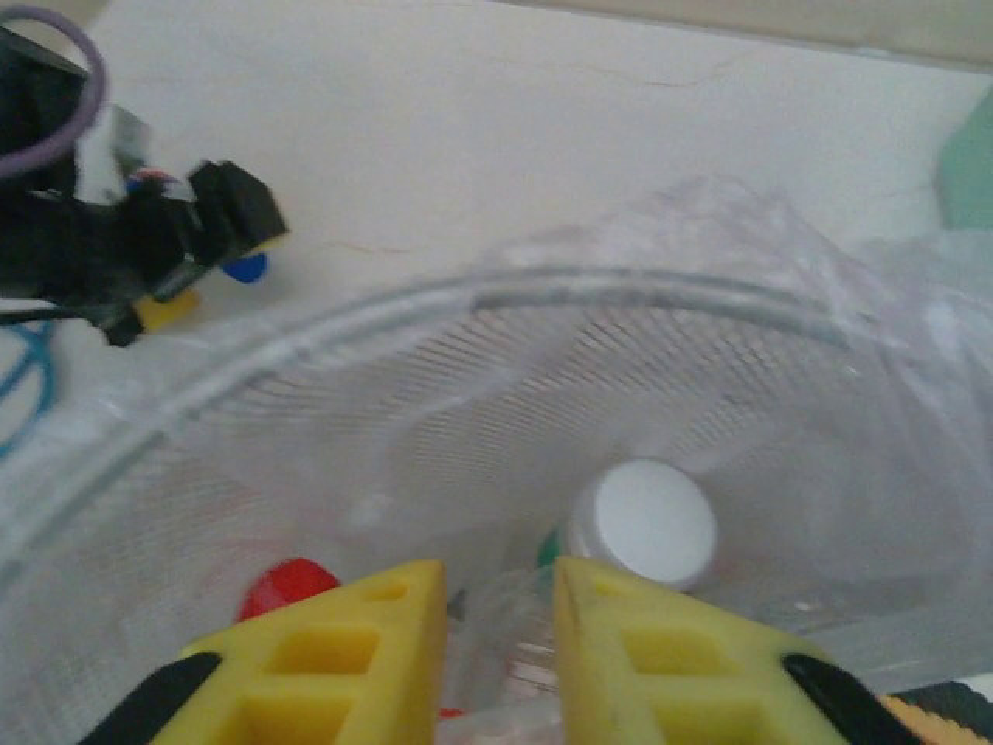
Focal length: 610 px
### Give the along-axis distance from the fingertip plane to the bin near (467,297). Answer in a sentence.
Only counting the approach direction, the bin near (467,297) is forward of the fingertip plane by 4.1 cm.

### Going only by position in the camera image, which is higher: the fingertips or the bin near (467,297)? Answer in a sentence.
The bin near (467,297) is higher in the camera image.

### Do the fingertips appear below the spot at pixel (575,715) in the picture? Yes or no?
No.

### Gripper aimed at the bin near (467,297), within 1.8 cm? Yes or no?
no

